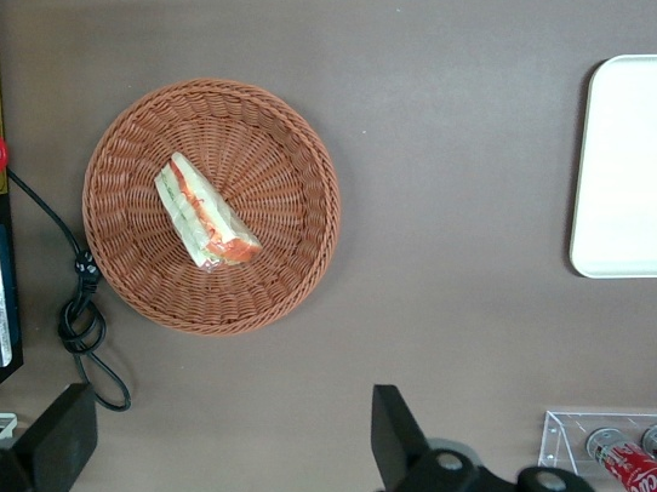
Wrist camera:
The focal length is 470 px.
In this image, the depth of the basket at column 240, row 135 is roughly 55 cm.
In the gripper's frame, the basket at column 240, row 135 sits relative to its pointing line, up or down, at 11 cm up.
